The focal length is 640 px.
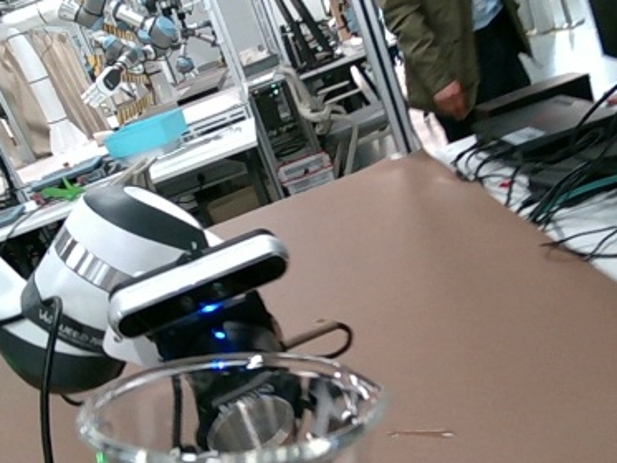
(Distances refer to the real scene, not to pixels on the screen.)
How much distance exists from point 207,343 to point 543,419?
1.074 feet

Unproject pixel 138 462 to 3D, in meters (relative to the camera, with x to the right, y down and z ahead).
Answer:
(-0.026, 0.036, 0.098)

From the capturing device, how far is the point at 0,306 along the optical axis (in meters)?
0.45

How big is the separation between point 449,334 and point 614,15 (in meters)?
0.54

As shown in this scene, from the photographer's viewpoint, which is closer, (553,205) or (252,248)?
(252,248)

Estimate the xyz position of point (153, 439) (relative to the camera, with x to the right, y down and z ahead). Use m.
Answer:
(-0.034, 0.046, 0.139)

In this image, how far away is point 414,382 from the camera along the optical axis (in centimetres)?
63.5

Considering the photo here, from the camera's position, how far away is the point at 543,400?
21.44 inches

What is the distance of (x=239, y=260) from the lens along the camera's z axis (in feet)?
1.03

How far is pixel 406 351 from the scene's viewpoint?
692mm

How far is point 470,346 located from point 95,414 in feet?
1.92

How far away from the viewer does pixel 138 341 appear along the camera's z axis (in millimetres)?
367

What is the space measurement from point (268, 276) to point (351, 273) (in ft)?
2.04

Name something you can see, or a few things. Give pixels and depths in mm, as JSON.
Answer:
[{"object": "steel cup", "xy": [255, 424], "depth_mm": 148}]

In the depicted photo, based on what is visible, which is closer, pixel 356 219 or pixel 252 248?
pixel 252 248

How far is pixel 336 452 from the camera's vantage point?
10.1 centimetres

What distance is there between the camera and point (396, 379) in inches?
25.67
